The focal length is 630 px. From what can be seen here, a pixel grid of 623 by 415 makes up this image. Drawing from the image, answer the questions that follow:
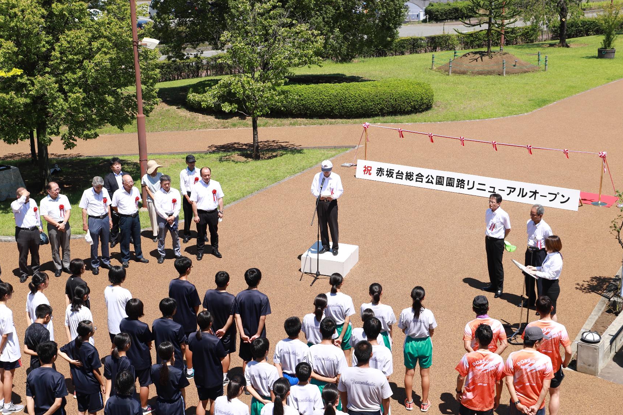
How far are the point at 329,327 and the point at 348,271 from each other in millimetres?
5353

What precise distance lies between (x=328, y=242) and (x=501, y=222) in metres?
3.24

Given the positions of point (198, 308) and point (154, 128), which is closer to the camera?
point (198, 308)

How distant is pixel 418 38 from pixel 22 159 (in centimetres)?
3093

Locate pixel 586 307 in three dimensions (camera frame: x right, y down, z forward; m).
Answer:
(4.57, 1.66, 10.39)

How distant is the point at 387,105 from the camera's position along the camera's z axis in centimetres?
2574

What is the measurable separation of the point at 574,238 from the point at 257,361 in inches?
365

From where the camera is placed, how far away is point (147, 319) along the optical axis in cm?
1027

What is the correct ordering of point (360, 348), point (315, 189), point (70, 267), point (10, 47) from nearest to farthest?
point (360, 348), point (70, 267), point (315, 189), point (10, 47)

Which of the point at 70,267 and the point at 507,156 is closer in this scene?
the point at 70,267

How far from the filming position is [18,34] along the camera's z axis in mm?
15356

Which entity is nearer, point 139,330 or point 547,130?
point 139,330

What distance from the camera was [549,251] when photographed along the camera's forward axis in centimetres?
897

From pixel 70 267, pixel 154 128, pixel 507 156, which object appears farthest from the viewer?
pixel 154 128

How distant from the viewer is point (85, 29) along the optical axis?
16019mm

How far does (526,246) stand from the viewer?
12834 millimetres

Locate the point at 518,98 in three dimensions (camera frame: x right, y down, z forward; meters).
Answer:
(9.17, -4.82, 27.68)

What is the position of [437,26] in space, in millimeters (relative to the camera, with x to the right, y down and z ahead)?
(12516, -17999, 62029)

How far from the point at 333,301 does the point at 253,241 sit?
595 cm

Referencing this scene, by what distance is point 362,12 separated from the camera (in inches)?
1155

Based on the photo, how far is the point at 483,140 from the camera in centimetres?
2113

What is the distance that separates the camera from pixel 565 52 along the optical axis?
40.4 m

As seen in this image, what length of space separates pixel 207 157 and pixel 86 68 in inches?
243
